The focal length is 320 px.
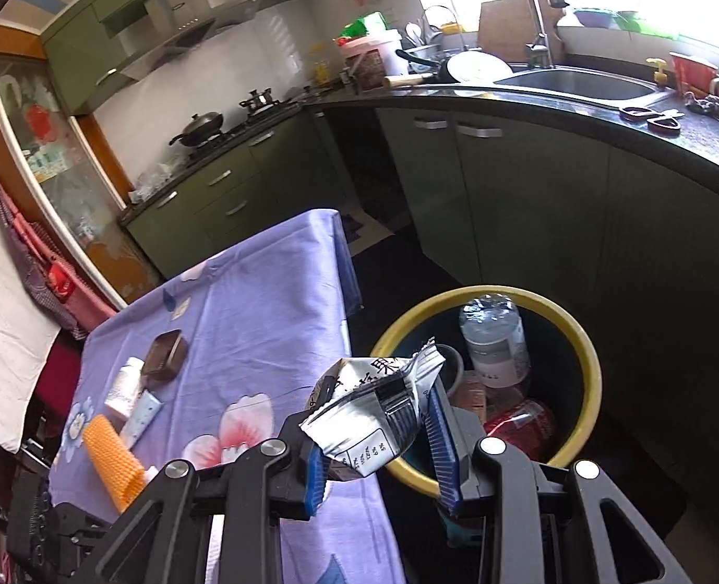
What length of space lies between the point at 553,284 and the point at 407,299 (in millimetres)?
700

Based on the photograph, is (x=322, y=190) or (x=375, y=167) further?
(x=322, y=190)

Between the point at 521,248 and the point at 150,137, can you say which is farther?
the point at 150,137

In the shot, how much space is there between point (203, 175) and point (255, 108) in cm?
56.3

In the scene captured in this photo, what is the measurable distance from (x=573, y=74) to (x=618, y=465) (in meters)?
1.092

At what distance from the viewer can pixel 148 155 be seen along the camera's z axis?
1786mm

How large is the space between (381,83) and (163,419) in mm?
1180

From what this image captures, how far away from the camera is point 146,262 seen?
169.1cm

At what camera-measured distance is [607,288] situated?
0.482 m

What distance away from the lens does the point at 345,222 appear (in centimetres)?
197.1

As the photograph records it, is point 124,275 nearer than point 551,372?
No

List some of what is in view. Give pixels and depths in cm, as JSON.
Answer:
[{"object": "crumpled silver snack wrapper", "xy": [375, 414], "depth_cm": 10.0}, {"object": "yellow-rimmed trash bin", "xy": [589, 362], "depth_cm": 23.6}, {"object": "plastic bottle", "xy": [492, 344], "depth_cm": 30.5}]

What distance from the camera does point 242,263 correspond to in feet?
1.588

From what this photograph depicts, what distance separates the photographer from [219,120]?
1683 mm

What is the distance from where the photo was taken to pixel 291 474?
7.3 centimetres

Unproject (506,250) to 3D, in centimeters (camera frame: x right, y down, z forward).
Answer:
(38.2, -11.2, 77.3)

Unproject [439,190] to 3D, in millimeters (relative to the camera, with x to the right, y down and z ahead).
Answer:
(239, -310, 922)

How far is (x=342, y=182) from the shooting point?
1919 mm
